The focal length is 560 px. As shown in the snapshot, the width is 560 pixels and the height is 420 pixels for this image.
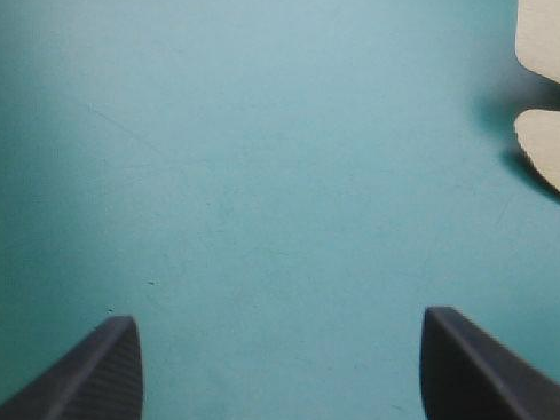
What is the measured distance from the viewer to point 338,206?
40.6 centimetres

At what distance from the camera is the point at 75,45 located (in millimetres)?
516

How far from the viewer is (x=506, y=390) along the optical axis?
0.275 feet

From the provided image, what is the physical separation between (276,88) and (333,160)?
98 mm

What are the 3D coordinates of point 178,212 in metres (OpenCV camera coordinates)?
(-0.071, 0.002, 0.396)

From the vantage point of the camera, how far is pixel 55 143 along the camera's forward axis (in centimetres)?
43.3

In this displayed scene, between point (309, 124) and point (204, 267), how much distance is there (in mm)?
163

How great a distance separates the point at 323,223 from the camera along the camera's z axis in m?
0.395

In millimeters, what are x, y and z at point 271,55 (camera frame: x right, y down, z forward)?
(-7, -144, 524)

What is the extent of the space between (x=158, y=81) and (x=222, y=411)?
295mm

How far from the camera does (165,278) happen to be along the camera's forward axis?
359mm

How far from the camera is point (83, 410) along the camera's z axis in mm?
89

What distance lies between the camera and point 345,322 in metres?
0.345

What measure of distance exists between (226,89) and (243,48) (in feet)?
0.211

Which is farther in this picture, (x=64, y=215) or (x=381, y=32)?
(x=381, y=32)

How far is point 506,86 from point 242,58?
23.9 centimetres

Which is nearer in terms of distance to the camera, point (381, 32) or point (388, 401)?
point (388, 401)

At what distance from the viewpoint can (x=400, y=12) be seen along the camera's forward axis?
0.585 metres

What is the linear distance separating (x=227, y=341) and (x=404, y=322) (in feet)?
0.355

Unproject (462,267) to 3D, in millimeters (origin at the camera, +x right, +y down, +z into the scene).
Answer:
(120, 38, 376)

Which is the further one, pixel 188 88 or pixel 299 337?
pixel 188 88
